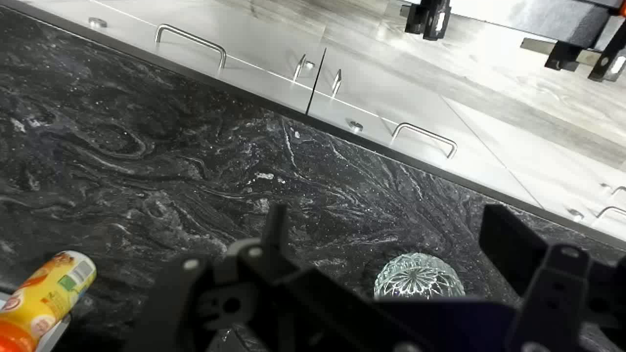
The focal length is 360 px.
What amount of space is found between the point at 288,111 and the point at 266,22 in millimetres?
108

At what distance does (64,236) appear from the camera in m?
0.54

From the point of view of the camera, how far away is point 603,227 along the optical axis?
51.6cm

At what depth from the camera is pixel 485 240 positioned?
0.16 m

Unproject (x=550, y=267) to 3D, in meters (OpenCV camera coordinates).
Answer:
(0.066, 0.026, 0.101)

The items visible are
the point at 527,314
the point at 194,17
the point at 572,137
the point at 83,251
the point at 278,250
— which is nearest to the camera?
the point at 527,314

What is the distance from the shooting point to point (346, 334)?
0.242 feet

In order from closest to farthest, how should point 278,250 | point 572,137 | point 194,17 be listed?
1. point 278,250
2. point 194,17
3. point 572,137

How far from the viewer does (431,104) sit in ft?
1.51

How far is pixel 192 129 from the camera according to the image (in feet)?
1.52

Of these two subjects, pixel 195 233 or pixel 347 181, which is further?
pixel 195 233

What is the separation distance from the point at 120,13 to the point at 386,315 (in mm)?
484

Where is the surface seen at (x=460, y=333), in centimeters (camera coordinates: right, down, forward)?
(3.4, 3.6, 8.3)

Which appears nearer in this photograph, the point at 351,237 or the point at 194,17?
the point at 194,17

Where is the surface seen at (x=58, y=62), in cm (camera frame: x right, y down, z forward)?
(-30.8, -13.7, 43.1)

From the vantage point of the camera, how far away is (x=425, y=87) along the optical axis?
0.45m

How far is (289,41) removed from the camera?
1.429 ft

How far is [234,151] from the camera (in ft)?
1.56

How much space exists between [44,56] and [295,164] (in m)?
0.33

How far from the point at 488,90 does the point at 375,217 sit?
0.22 metres

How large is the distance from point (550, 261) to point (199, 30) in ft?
1.44

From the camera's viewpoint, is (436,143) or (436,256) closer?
(436,143)

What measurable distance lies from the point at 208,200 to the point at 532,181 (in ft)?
1.48
